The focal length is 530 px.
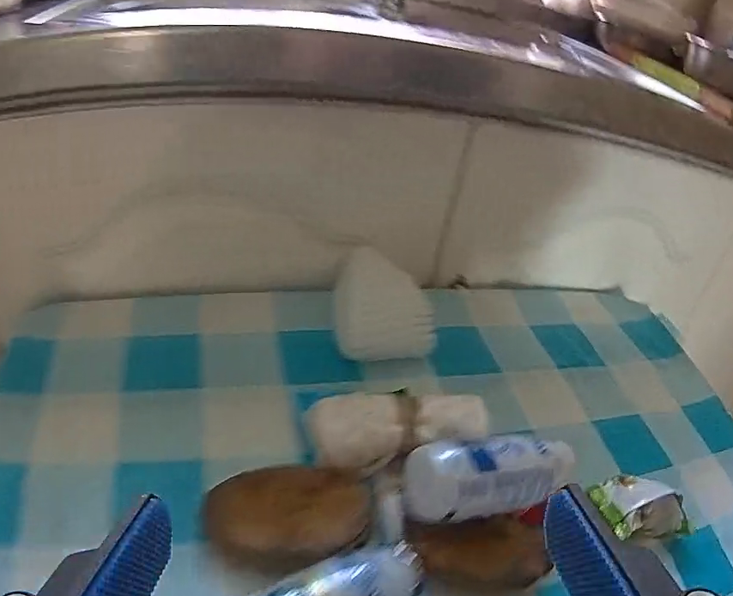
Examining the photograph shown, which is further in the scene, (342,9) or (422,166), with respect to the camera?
(342,9)

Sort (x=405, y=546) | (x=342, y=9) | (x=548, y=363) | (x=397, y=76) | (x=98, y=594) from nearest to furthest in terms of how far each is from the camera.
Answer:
(x=98, y=594) → (x=405, y=546) → (x=397, y=76) → (x=548, y=363) → (x=342, y=9)

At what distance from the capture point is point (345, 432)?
0.266m

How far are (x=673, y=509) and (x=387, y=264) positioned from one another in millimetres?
263

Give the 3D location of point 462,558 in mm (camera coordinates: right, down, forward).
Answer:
(49, 128, 236)

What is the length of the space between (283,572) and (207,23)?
314 millimetres

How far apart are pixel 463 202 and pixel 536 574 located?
0.980 ft

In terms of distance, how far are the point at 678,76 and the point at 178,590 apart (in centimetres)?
80.4

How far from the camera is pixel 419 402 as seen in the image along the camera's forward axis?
0.290 m

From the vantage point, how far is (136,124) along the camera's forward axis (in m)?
0.325

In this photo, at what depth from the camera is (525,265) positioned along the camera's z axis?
496 millimetres

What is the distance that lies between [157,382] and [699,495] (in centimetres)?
40.4

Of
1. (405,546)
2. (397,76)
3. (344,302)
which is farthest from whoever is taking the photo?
(344,302)

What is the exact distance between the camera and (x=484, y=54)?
0.333 meters

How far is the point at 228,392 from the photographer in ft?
1.092

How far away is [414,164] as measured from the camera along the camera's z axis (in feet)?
1.317

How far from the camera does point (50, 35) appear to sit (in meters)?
0.251

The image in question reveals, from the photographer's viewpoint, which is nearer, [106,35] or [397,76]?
[106,35]

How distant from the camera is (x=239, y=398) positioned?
0.331 meters

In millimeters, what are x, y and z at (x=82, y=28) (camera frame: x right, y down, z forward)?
(-171, -171, 261)

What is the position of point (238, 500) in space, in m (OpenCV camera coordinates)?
(-0.066, 0.102, 0.249)

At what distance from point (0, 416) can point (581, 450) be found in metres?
0.400

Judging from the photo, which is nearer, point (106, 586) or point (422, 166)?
point (106, 586)
